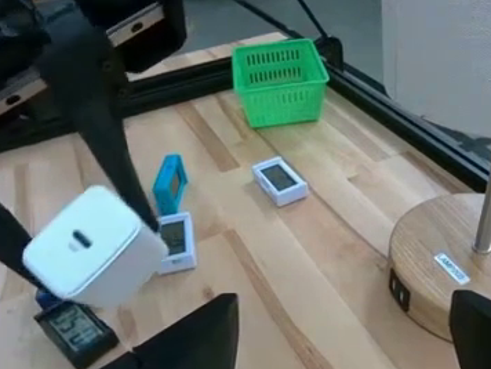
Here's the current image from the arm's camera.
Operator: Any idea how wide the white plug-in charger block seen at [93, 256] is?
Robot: 3.9 cm
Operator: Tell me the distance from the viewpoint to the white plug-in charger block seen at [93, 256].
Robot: 15.9 cm
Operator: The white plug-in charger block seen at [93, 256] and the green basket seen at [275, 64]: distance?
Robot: 54.9 cm
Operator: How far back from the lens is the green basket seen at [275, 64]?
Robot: 64.2 cm
